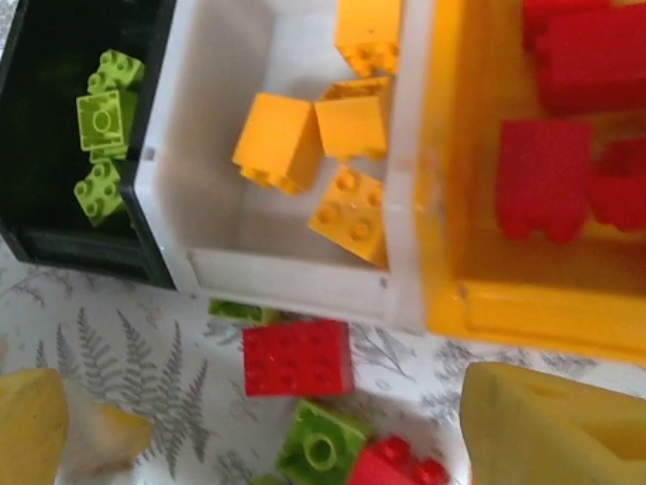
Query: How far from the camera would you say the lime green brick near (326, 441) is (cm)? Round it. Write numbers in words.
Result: Twenty-four centimetres.
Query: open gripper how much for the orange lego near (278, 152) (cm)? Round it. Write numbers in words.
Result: Four centimetres.
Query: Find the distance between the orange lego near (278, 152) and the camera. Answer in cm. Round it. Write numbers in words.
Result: Twenty-seven centimetres.
